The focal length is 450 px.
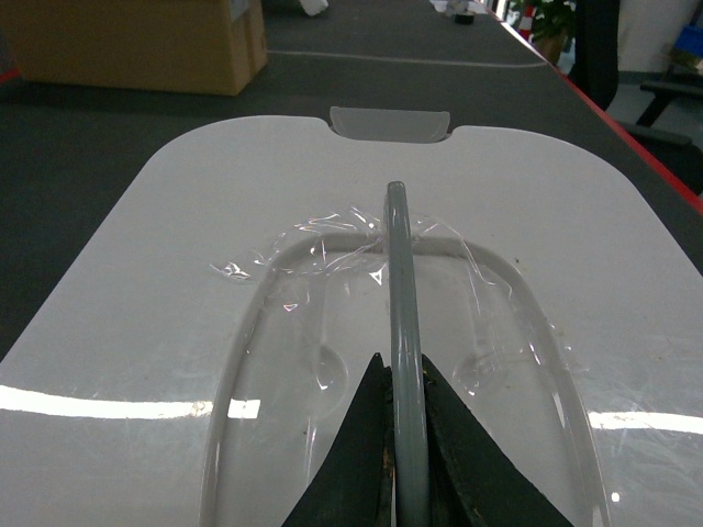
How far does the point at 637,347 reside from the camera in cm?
13.9

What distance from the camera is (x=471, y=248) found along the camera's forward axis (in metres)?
0.169

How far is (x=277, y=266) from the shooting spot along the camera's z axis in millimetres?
159

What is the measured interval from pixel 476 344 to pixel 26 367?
0.432 feet

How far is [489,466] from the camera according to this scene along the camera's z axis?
67 millimetres

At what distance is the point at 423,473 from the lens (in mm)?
72

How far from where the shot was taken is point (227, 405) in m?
0.120

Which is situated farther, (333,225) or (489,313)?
(333,225)

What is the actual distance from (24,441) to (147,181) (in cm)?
11.6

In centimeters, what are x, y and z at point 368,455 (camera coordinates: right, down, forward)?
(0.1, 2.9, 6.9)

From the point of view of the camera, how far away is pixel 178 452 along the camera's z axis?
0.108m

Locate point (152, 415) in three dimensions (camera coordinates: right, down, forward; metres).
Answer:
(-0.055, 0.037, 0.115)

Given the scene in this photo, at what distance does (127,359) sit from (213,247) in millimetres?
52

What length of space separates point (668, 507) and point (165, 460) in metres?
0.121

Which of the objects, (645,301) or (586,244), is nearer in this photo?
(645,301)

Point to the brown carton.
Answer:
(132,45)

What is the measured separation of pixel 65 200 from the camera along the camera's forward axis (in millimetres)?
596

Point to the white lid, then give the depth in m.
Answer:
(363, 220), 0.177 m

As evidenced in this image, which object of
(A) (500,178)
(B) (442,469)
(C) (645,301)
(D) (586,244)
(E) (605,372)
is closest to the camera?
(B) (442,469)
